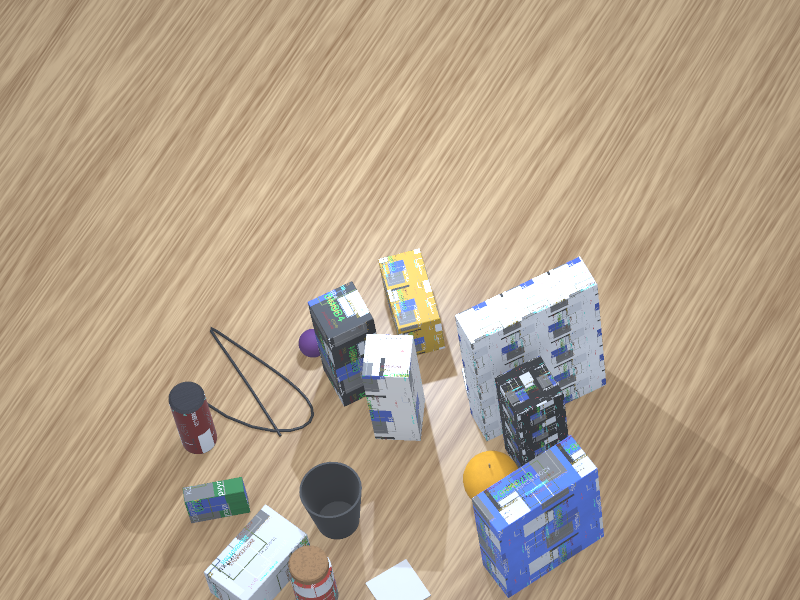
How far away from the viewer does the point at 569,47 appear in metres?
5.201

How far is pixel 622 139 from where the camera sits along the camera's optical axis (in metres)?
5.107

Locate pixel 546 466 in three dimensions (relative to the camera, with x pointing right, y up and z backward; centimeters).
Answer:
(20.2, -22.9, -459.9)

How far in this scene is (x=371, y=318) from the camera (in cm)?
475.6

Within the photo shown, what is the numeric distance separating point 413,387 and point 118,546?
49.1 cm

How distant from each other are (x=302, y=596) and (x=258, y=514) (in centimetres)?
14.4

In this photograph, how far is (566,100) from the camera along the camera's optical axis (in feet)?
16.904

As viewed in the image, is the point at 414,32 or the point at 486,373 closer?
the point at 486,373

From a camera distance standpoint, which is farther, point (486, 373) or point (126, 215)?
point (126, 215)

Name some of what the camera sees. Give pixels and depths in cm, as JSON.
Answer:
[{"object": "cup", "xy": [332, 498], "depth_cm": 483.2}]

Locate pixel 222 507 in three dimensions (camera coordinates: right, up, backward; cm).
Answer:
(-25.6, -29.9, -482.0)

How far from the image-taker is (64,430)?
4945mm

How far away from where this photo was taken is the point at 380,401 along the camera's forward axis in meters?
4.784

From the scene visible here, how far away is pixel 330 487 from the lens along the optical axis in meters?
4.811

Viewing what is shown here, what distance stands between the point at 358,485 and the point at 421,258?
0.380 metres

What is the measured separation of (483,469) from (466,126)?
63.8 cm

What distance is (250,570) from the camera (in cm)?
472.3
